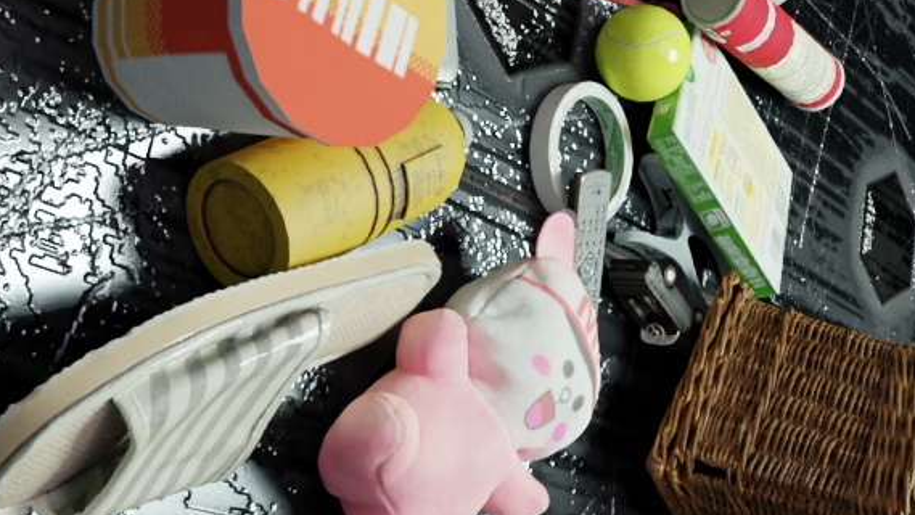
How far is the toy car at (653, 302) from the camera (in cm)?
100.7
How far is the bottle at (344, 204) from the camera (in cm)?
76.5
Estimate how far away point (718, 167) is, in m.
1.065
